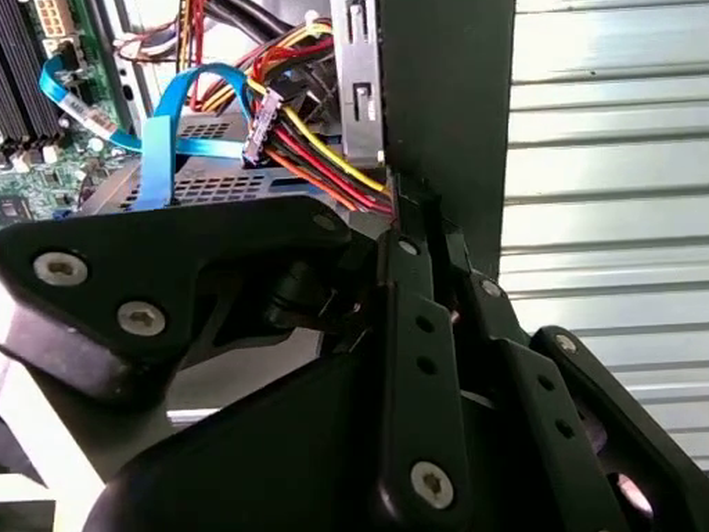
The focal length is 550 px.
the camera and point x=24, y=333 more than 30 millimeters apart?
yes

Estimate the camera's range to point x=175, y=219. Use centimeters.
9.4 centimeters

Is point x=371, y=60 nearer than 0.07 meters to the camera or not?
no

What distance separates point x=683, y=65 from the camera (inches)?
12.2 inches

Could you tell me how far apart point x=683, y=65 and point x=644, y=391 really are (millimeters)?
272 millimeters

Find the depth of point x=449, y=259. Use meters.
0.139 meters

